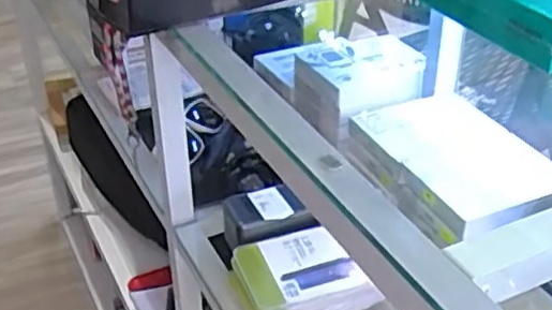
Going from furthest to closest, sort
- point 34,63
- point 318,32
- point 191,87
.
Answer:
1. point 34,63
2. point 318,32
3. point 191,87

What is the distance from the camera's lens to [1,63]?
87.45 inches

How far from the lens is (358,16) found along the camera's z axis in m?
1.37

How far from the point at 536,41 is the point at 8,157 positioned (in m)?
1.59

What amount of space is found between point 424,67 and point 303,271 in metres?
0.34

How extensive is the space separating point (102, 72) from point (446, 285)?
2.862ft

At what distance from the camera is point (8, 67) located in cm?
221.2

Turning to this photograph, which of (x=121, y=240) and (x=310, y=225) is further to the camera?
(x=121, y=240)

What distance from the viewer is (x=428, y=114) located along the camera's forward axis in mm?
810

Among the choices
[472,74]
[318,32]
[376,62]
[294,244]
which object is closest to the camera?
[294,244]

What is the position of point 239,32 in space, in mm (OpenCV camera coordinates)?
(-53, -181, 1048)

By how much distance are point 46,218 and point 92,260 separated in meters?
0.26

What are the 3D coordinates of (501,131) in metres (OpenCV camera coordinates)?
(0.261, -0.027, 0.793)

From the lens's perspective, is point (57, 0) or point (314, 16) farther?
point (57, 0)

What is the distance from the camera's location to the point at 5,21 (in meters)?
2.44

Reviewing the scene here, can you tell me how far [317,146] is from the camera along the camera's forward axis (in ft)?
1.38

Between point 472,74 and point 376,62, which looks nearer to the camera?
point 376,62

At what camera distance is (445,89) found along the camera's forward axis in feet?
2.79

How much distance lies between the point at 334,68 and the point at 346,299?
325 millimetres

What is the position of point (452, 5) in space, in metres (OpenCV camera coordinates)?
(0.145, -0.123, 0.567)

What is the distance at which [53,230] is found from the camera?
1573 mm

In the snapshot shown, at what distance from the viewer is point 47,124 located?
1433 mm

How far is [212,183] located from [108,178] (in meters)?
0.40
